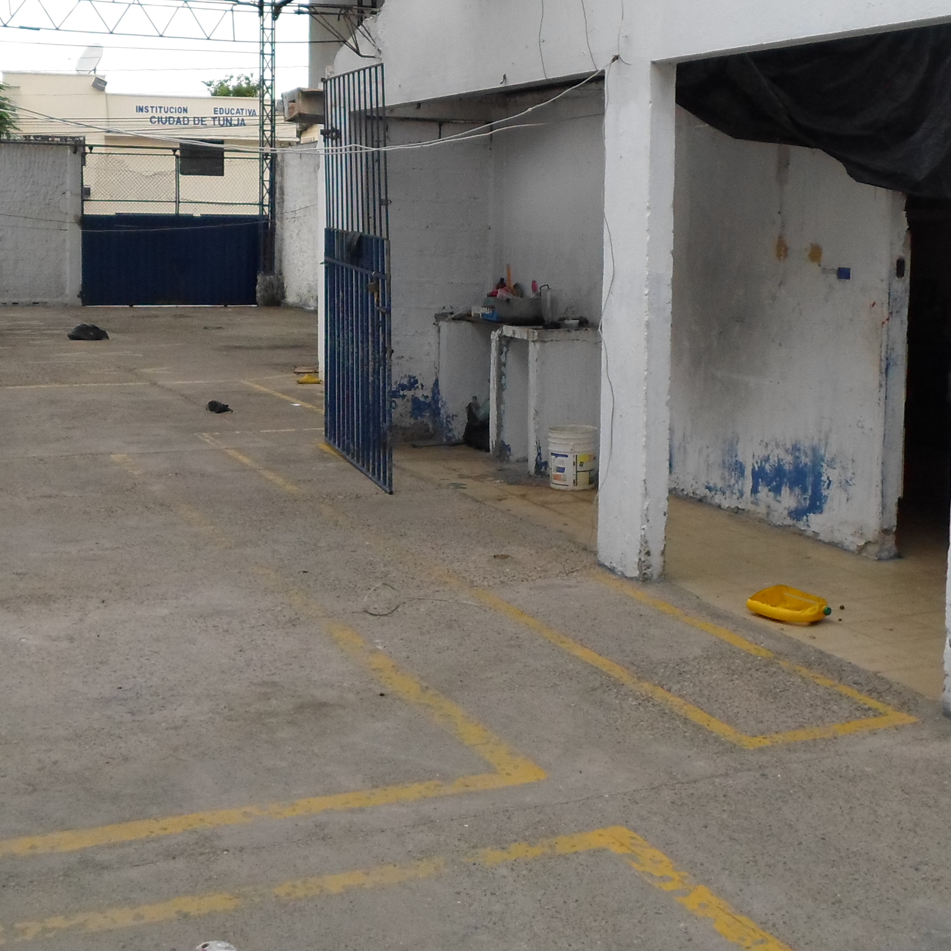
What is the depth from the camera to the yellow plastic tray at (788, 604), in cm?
604.6
